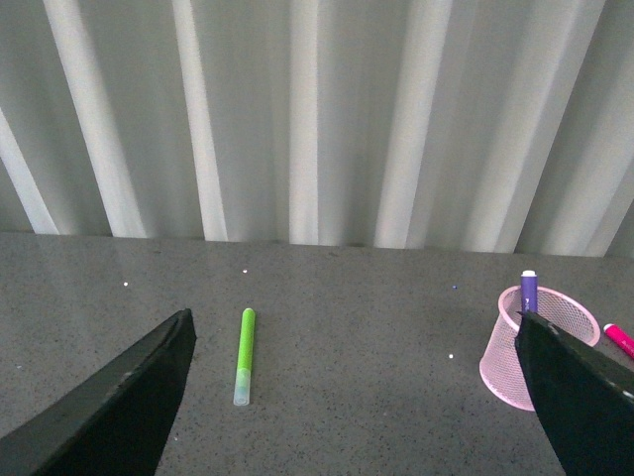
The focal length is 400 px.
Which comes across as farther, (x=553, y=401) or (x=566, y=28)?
(x=566, y=28)

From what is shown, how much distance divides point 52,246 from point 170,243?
18.8 centimetres

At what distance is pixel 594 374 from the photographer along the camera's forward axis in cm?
7.4

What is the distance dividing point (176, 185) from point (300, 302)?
0.308 metres

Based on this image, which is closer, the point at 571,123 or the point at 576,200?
the point at 571,123

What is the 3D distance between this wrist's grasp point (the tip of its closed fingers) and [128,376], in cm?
5.3

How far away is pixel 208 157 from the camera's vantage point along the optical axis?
22.72 inches

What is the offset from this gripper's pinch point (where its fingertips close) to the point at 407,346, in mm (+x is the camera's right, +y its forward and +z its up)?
(101, 375, -102)

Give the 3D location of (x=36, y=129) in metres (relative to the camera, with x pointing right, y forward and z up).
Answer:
(-0.416, 0.580, 0.170)

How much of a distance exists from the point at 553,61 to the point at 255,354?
52.0 cm

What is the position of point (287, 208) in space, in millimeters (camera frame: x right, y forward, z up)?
(-49, 671, 60)

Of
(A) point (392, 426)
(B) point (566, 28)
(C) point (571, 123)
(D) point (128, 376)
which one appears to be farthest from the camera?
(C) point (571, 123)

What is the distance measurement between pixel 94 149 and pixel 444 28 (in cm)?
51.0

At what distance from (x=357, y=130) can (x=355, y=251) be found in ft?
0.644

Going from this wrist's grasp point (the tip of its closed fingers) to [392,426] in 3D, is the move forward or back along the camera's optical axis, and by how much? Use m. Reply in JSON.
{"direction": "forward", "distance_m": 0.281}

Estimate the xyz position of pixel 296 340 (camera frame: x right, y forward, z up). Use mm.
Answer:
(-24, 477, -116)

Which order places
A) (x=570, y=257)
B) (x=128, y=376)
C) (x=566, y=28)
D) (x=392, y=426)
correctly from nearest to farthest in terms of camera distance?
(x=128, y=376) → (x=392, y=426) → (x=566, y=28) → (x=570, y=257)

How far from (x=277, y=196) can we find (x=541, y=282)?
440 mm

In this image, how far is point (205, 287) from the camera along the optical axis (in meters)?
0.562

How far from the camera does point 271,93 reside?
22.60 inches

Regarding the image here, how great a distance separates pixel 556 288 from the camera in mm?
595

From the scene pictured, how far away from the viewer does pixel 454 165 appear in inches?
24.62

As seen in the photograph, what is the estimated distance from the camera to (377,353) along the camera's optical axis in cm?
46.5

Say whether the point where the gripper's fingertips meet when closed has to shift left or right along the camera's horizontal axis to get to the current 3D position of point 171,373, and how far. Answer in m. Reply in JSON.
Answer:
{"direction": "left", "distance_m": 0.040}

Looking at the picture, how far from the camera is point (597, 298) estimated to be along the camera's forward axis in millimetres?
575

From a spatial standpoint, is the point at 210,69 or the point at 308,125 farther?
the point at 308,125

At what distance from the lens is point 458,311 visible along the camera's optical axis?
53.6 cm
